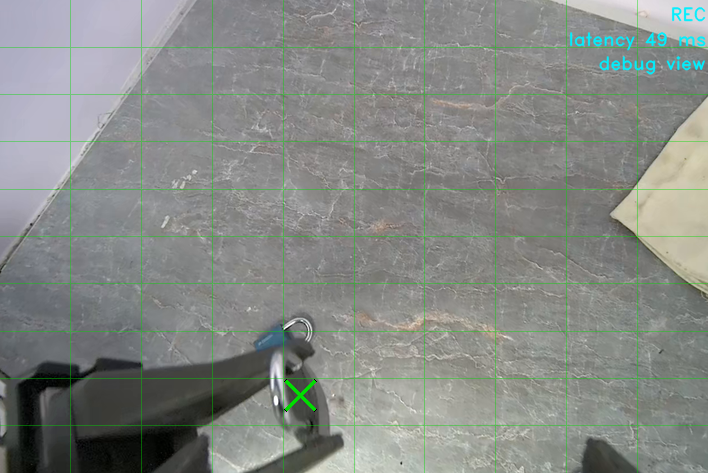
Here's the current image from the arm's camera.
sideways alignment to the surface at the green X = Left by 4 centimetres
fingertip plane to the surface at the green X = 5 centimetres
